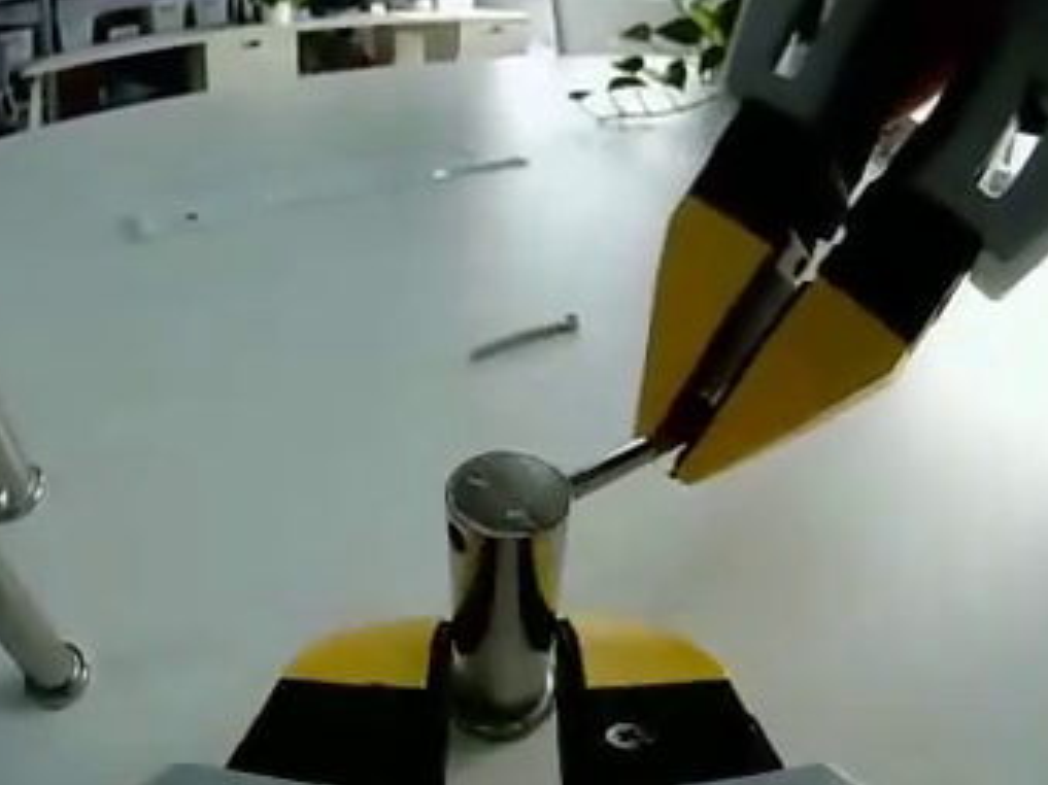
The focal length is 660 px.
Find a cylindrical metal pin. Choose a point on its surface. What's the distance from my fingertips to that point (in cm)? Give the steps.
Where the fingertips would meet: at (505, 637), depth ~ 11.6 cm
Cylindrical metal pin: at (502, 496), depth ~ 10.0 cm
Ahead = object depth - fingertip depth = 10.0 - 11.6 = -1.6 cm
Right of the fingertips ~ -0.1 cm
Down from the fingertips ~ -3.3 cm
Total distance = sqrt(ahead**2 + right**2 + down**2) = sqrt((-1.6)**2 + (-0.1)**2 + (-3.3)**2) = 3.7 cm
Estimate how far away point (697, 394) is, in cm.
11.7
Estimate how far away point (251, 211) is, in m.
0.40
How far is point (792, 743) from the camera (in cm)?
11.4
